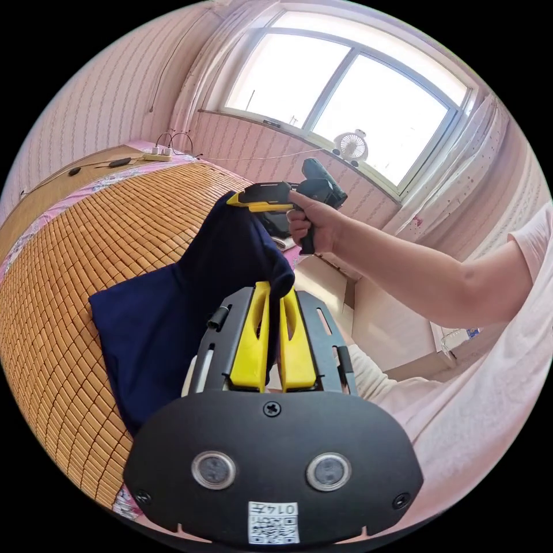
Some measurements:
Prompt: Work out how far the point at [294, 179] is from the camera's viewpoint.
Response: 56.2 in

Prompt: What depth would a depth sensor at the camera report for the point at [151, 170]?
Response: 24.9 in

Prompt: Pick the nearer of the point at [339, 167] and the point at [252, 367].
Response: The point at [252, 367]

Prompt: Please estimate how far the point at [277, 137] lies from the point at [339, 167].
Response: 26.3 in

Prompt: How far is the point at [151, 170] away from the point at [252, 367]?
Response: 45.3 in

